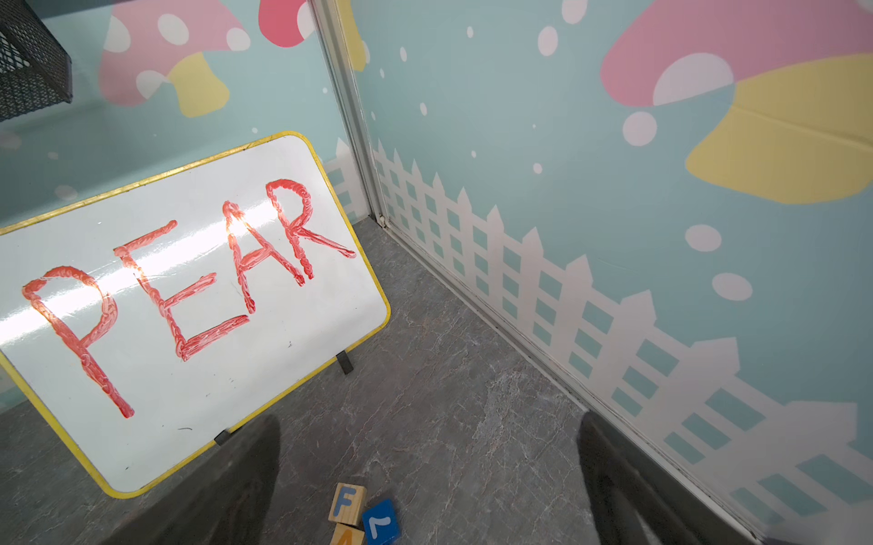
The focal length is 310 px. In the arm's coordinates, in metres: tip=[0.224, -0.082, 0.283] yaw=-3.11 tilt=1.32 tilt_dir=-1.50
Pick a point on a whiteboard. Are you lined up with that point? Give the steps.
Whiteboard: at (189, 307)
Spot straight below the gripper: below the image
Offset right in the image ≈ -0.301 m
Offset up in the image ≈ 0.193 m
Image right, in the arm's axes = (cos(yaw), sin(yaw)) = (cos(-3.11), sin(-3.11)) = (-1.000, -0.032)
Image up, in the arm's axes = (-sin(yaw), cos(yaw)) = (0.032, -1.000)
Move = offset right * image right + offset up * image up = -0.301 * (-1.000, -0.032) + 0.193 * (0.032, -1.000) = (0.307, -0.183) m
Target = tip + move = (0.224, -0.082) + (0.307, -0.183) = (0.531, -0.265) m
Length of the move = sqrt(0.307^2 + (-0.183)^2) = 0.357 m
Lined up (within 0.02 m)? 0.357 >= 0.02, so no
